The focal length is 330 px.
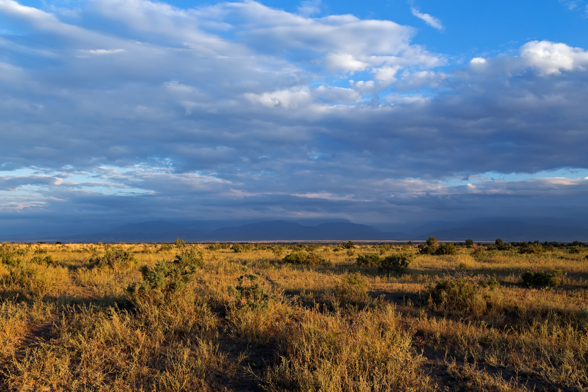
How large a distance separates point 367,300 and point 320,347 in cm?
436

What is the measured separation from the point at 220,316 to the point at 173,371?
271 cm

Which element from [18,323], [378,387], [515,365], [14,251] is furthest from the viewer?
[14,251]

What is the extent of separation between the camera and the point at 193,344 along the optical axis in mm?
6039

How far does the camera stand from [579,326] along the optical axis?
7176mm

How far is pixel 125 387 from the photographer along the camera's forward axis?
15.2ft

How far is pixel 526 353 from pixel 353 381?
3.53m

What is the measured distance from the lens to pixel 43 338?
6.25 m

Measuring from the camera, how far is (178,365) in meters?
4.95

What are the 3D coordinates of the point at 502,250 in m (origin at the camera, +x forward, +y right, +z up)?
(34.41, 21.88, -5.73)

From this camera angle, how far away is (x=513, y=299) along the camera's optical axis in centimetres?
946

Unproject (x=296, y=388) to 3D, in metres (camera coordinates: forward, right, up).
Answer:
(4.48, 0.03, -2.63)

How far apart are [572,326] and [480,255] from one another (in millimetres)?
22176

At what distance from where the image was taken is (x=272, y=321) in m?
6.95

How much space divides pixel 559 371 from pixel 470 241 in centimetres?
4788

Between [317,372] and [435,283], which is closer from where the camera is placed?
[317,372]

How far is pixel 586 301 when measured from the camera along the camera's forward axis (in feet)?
31.9

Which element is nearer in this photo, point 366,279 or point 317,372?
point 317,372

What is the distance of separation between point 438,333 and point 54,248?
42428mm

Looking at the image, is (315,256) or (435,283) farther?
(315,256)

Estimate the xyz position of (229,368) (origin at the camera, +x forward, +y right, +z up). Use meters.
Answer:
(5.18, -1.02, -2.72)

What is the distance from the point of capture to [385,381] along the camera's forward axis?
14.9 ft

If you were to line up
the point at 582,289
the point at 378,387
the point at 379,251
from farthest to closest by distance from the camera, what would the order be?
the point at 379,251 → the point at 582,289 → the point at 378,387
